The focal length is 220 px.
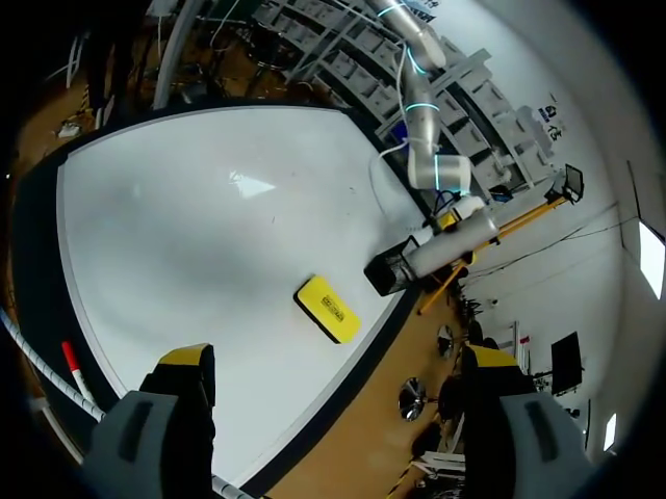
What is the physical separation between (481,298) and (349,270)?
276.8cm

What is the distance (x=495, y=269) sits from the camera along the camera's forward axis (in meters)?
2.13

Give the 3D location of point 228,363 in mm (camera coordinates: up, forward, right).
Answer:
(-136, 224, -137)

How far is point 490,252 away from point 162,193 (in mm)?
2736

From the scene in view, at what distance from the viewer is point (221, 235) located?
28.4 cm

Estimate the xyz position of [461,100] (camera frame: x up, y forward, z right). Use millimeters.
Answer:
(1272, 1259, 1016)

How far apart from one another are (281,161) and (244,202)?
0.14 metres

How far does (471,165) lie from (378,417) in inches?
82.25

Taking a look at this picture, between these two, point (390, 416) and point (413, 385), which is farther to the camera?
point (413, 385)

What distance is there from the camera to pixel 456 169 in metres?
0.42

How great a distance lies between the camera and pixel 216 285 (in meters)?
0.26

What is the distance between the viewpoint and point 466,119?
131.9 cm

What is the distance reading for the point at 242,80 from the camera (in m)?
1.47

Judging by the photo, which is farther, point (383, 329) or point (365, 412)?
point (365, 412)

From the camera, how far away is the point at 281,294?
12.24 inches

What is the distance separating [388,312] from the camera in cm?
43.6

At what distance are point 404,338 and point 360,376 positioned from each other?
143.3cm

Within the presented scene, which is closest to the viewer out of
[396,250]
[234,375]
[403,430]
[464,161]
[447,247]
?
[234,375]

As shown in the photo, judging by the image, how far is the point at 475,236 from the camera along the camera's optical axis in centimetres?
27.8

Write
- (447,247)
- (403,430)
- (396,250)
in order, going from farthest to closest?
(403,430)
(396,250)
(447,247)

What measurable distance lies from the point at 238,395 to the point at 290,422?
8.4 centimetres

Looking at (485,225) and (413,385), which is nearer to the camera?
(485,225)

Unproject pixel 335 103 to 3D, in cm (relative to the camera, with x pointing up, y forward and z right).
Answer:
(159.6, 192.0, -2.8)
